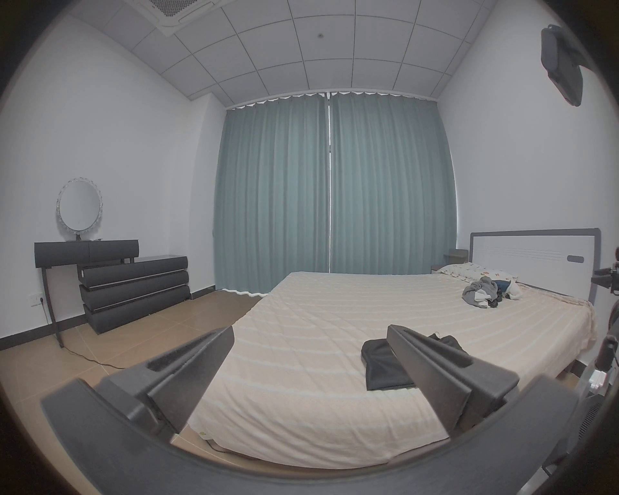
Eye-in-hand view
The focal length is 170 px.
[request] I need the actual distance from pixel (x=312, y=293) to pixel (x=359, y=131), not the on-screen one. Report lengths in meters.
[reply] Roughly 2.07 meters in a straight line.
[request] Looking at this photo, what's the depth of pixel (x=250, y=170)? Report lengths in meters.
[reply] 2.08 meters, roughly.
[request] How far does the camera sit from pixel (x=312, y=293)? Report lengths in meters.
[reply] 1.02 meters, roughly.
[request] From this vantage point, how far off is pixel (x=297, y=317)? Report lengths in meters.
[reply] I'd estimate 0.67 meters.
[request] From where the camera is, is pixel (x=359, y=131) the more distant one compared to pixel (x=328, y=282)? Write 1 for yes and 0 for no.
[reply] 1
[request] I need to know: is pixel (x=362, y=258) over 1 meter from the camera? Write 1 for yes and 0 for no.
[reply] 1
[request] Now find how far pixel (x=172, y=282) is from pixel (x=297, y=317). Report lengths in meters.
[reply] About 1.70 meters apart.
